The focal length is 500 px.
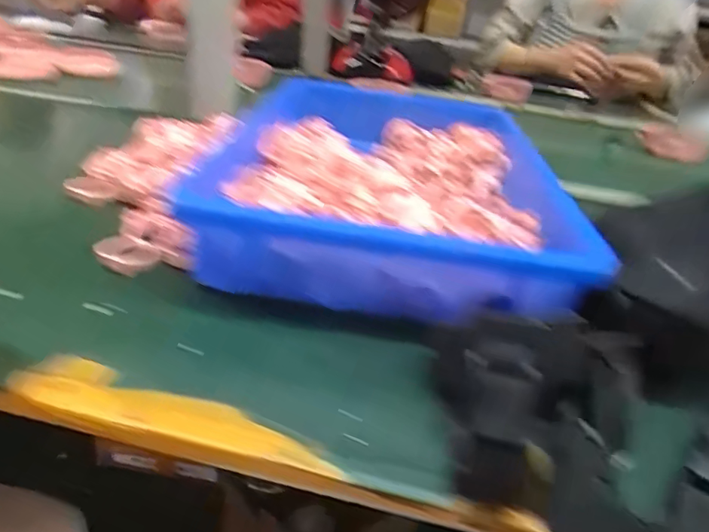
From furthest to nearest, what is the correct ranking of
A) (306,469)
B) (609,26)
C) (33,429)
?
1. (609,26)
2. (33,429)
3. (306,469)

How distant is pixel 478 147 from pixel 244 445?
0.380 m

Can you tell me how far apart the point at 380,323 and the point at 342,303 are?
0.026 metres

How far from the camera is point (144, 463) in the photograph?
1005 millimetres

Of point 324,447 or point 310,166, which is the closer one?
point 324,447

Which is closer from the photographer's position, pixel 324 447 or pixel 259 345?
pixel 324 447

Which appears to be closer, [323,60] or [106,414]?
[106,414]

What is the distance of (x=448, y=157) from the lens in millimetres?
508

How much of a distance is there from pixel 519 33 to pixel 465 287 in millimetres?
1213

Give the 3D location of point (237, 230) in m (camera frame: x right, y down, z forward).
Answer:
(-0.064, -0.019, 0.276)

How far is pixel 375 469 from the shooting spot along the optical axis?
212 millimetres

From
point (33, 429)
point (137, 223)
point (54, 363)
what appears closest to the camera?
point (54, 363)

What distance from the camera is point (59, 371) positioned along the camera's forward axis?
23.4cm

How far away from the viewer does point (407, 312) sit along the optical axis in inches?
11.74

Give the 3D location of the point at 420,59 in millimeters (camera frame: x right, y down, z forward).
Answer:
(128, -403, 977)

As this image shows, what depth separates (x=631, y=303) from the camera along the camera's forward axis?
10.25 inches

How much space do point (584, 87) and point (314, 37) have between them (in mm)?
667

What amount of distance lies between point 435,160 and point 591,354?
0.289 metres

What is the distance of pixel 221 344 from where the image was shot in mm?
266

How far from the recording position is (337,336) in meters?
0.285

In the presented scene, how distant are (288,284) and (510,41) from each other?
1.222 meters

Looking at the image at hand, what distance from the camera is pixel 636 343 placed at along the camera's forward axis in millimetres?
250

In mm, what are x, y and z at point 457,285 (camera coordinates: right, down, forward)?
(58, 11, 280)
